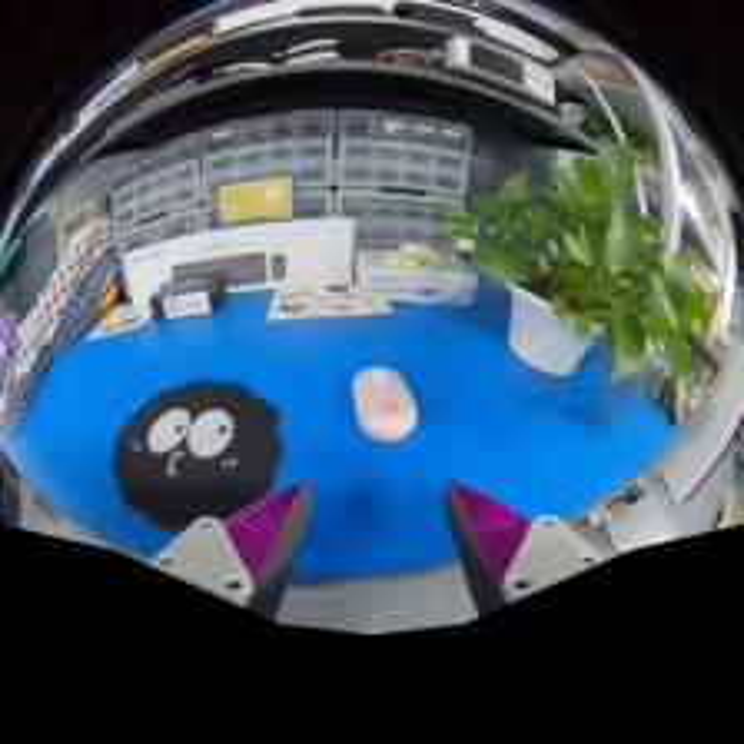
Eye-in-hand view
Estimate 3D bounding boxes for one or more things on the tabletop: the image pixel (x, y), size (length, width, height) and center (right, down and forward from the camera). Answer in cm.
pink computer mouse: [386, 410], [8.7, 5.5, 3.3], [1.0, 3.4, 29.2] cm

